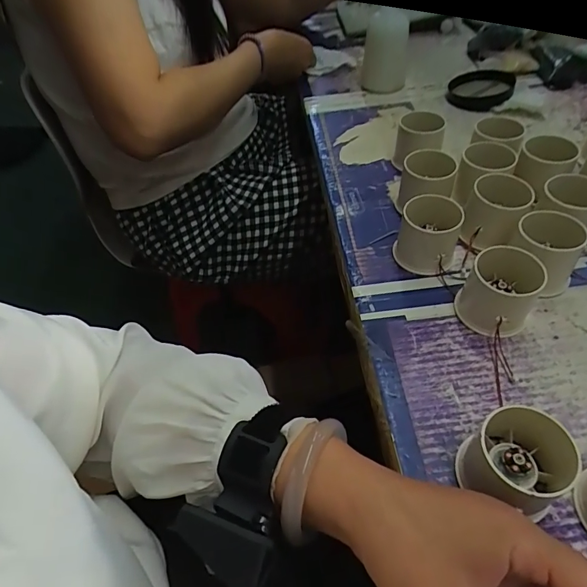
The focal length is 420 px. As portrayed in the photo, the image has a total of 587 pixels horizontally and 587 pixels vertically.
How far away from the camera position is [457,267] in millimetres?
387

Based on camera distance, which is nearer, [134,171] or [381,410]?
[381,410]

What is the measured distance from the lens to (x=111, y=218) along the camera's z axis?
0.695 metres

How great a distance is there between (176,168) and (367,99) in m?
0.293

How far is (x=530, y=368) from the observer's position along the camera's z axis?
31.4 cm

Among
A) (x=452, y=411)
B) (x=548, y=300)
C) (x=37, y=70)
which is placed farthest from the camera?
(x=37, y=70)

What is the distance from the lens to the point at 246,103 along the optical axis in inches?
26.20

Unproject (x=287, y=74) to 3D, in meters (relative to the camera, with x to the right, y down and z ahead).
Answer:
(-0.009, -0.370, 0.710)

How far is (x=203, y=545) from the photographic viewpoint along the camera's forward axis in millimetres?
247

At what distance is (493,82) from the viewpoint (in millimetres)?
576

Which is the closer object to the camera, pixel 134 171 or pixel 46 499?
pixel 46 499

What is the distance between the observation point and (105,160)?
1.874 ft

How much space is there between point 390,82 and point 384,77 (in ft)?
0.038

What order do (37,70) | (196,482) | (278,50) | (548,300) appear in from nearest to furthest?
(196,482) < (548,300) < (37,70) < (278,50)

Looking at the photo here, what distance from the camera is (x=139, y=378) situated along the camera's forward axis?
0.279 metres

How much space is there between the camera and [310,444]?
23.5cm

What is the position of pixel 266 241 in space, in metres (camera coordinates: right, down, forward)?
(-0.040, -0.078, 0.634)

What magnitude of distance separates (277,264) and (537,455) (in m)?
0.472

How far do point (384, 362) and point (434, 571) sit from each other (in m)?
0.160

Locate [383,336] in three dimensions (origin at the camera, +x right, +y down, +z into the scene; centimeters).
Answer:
(7.3, 3.5, 34.1)

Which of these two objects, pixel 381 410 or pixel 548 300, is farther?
pixel 548 300

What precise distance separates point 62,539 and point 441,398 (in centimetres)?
24.4

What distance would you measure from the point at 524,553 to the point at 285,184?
1.787 feet
